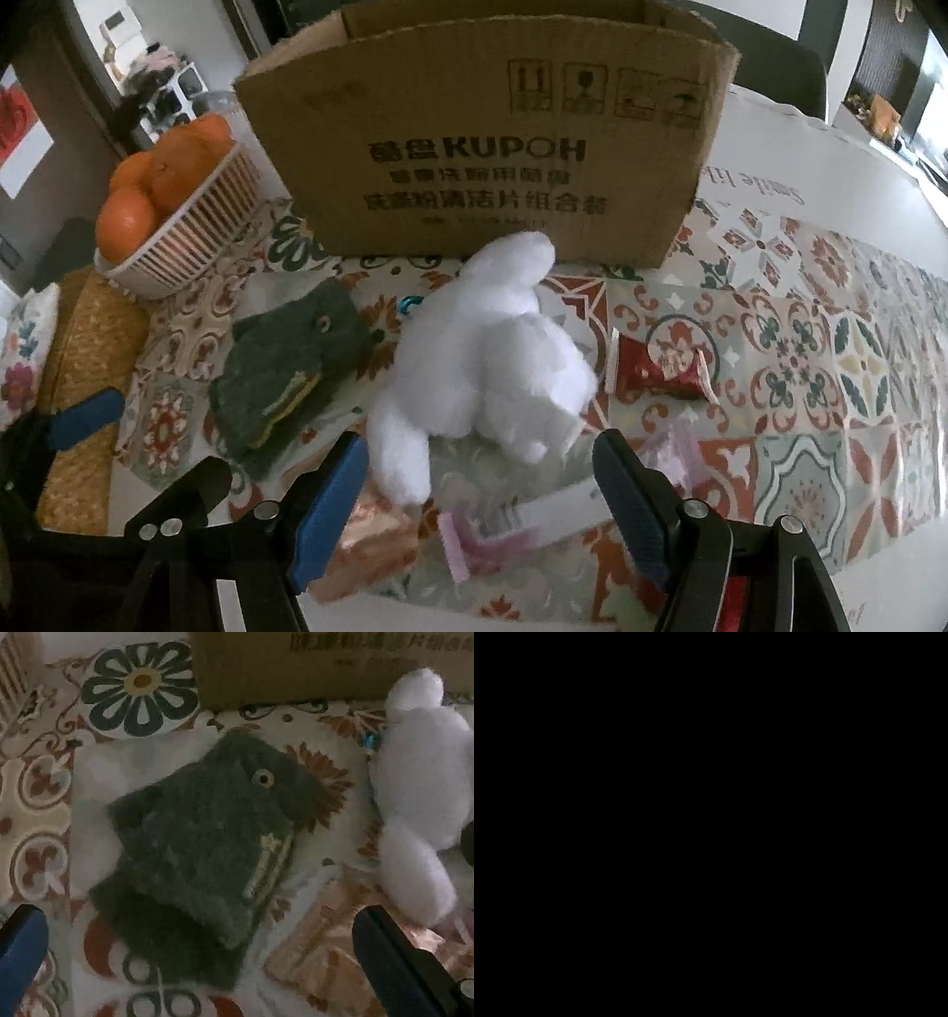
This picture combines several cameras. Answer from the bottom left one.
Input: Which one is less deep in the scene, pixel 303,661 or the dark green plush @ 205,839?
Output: the dark green plush @ 205,839
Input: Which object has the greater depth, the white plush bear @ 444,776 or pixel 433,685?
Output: pixel 433,685
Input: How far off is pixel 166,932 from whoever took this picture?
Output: about 7.0 inches
